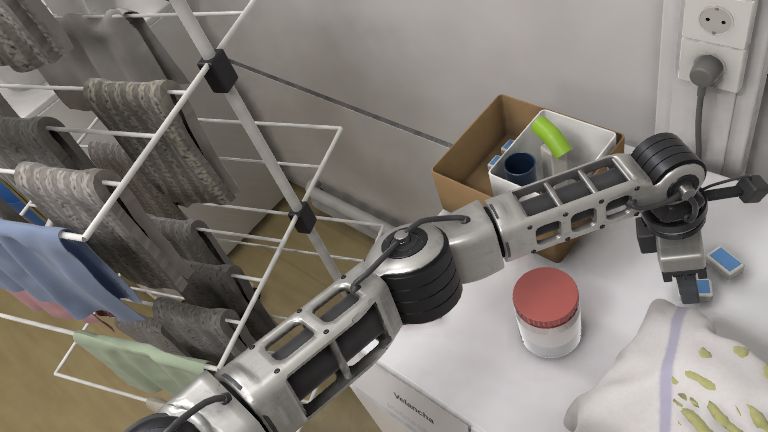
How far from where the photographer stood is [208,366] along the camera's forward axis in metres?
0.99

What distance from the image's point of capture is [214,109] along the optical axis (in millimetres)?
2023

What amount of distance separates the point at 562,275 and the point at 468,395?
0.660ft

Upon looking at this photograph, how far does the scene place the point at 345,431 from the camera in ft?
5.87

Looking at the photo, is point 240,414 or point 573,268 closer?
point 240,414

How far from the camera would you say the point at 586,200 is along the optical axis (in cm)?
66.2

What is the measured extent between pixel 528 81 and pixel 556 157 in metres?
0.30

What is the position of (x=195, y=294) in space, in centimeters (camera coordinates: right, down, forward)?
(-33.6, 14.0, 116.9)

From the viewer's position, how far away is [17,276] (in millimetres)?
906

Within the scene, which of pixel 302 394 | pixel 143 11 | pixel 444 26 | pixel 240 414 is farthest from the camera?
pixel 143 11

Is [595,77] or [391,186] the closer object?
[595,77]

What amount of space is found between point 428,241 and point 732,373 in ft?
1.00

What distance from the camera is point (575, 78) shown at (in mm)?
1104

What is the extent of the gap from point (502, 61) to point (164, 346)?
981 millimetres

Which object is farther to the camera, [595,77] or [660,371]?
[595,77]

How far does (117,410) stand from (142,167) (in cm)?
128.5

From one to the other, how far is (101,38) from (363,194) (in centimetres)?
110.1

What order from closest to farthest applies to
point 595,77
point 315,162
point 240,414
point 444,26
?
1. point 240,414
2. point 595,77
3. point 444,26
4. point 315,162

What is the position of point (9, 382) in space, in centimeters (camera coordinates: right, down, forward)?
(-126.7, 56.3, 221.5)

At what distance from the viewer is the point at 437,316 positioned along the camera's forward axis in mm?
662

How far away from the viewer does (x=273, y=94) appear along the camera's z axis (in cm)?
197.3

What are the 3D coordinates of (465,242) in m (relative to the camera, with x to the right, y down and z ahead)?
(0.082, 0.027, 0.656)

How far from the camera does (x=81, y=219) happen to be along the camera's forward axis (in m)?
0.85
